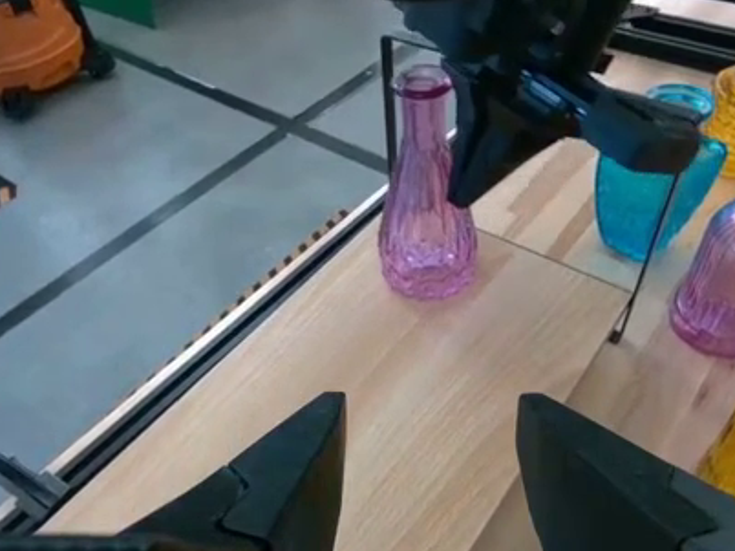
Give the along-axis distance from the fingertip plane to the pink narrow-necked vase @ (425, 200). 29.3 centimetres.
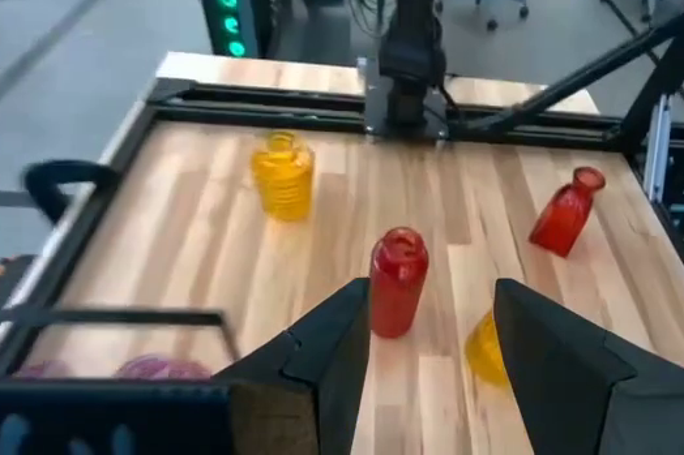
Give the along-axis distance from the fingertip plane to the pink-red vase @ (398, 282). 22.2 centimetres.
